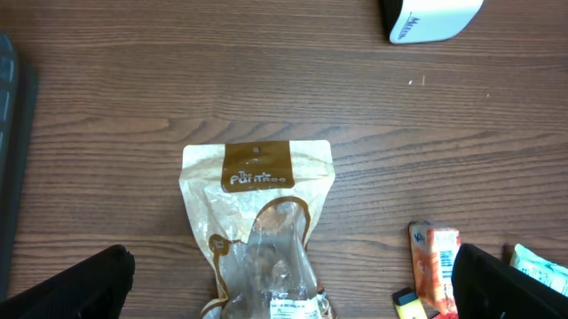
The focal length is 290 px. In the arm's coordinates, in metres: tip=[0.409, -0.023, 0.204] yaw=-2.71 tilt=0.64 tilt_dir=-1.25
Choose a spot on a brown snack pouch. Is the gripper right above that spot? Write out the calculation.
Brown snack pouch: pixel (255, 185)
Going straight down, the gripper lands at: (268, 229)
Offset right in the picture ≈ -0.013 m
Offset up in the picture ≈ 0.040 m
Picture right, in the arm's axes = (cos(yaw), sin(yaw)) = (cos(-2.71), sin(-2.71)) = (-0.908, -0.418)
Picture up, in the arm's axes = (-sin(yaw), cos(yaw)) = (0.418, -0.908)
Move = offset right × picture right + offset up × picture up = -0.013 × (-0.908, -0.418) + 0.040 × (0.418, -0.908) = (0.029, -0.031) m
Goal = tip + move = (0.409, -0.023) + (0.029, -0.031) = (0.438, -0.054) m
Distance to move = √(0.029² + (-0.031)²) = 0.042 m
Lined up (within 0.02 m)? 0.042 ≥ 0.02, so no
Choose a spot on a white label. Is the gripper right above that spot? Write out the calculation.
White label: pixel (288, 306)
Going straight down, the gripper lands at: (268, 229)
Offset right in the picture ≈ 0.019 m
Offset up in the picture ≈ -0.068 m
Picture right, in the arm's axes = (cos(yaw), sin(yaw)) = (cos(-2.71), sin(-2.71)) = (-0.908, -0.418)
Picture up, in the arm's axes = (-sin(yaw), cos(yaw)) = (0.418, -0.908)
Move = offset right × picture right + offset up × picture up = 0.019 × (-0.908, -0.418) + (-0.068) × (0.418, -0.908) = (-0.046, 0.054) m
Goal = tip + move = (0.409, -0.023) + (-0.046, 0.054) = (0.363, 0.031) m
Distance to move = √((-0.046)² + 0.054²) = 0.071 m
Lined up (within 0.02 m)? 0.071 ≥ 0.02, so no
